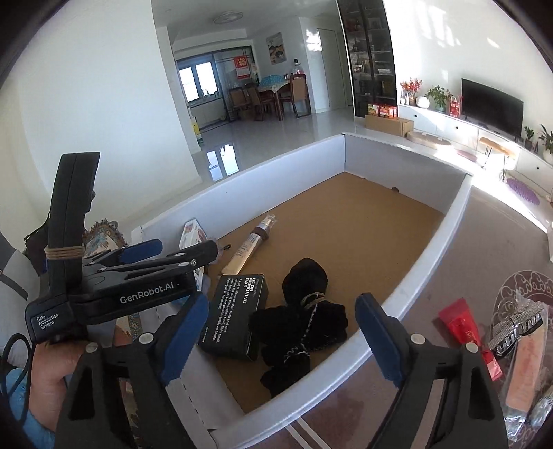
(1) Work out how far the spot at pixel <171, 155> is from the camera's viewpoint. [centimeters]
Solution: Maybe 165.7 cm.
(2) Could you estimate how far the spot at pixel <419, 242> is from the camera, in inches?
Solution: About 10.6 in from the camera.
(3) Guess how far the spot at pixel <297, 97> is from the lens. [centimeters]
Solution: It's 356.4 cm away.
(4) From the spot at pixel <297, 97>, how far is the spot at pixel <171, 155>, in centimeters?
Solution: Just about 308.2 cm.
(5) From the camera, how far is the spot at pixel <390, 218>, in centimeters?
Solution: It's 32.0 cm away.
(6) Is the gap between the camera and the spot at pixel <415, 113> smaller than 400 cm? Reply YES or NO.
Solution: YES
